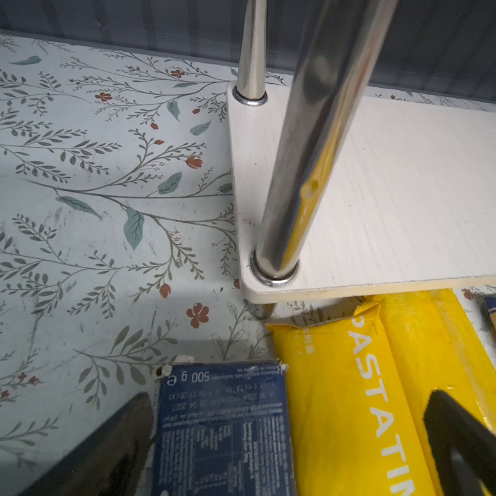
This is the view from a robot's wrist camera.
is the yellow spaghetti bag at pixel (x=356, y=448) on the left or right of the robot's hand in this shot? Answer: right
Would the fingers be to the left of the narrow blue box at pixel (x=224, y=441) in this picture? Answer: No.
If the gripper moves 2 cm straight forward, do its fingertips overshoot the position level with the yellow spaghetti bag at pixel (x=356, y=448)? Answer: No.
